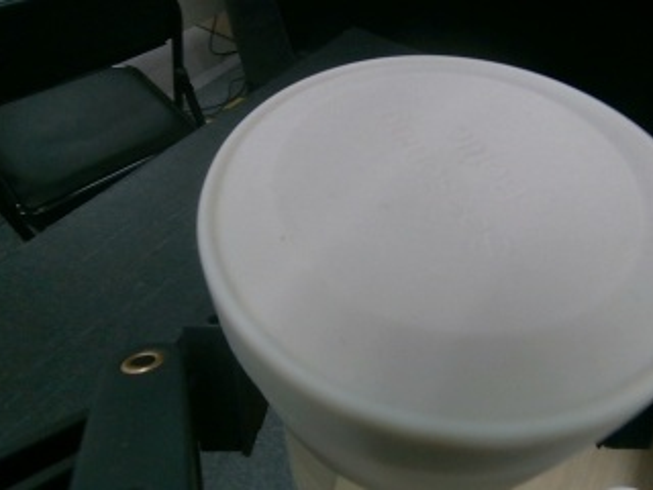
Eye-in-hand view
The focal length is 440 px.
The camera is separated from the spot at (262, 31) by 141.4 centimeters.
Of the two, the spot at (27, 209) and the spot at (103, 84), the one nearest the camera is the spot at (27, 209).
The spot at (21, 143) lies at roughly 98.1 centimeters from the camera.
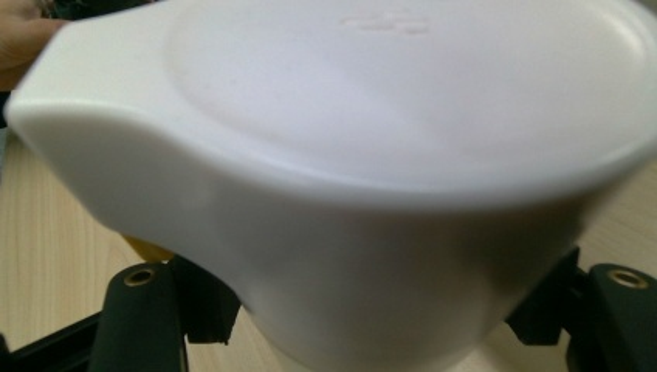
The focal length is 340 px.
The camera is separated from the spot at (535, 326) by 7.5 centimeters.
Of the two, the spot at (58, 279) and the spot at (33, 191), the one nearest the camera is the spot at (58, 279).
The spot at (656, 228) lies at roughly 18.1 centimeters from the camera.
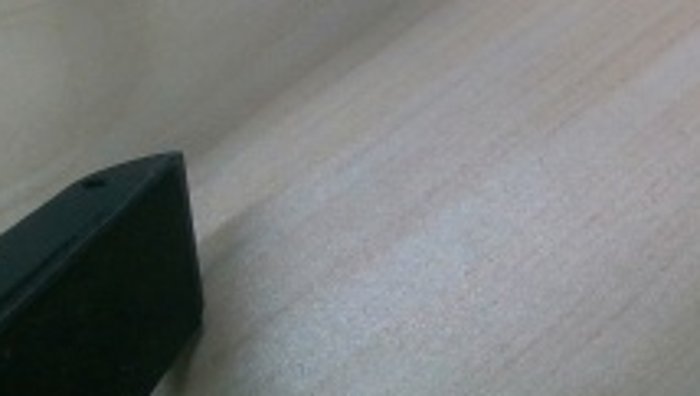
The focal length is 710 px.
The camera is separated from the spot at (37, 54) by 15.6 centimeters.
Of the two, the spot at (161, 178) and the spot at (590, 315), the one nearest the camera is the spot at (161, 178).
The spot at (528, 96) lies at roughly 13.6 centimeters from the camera.
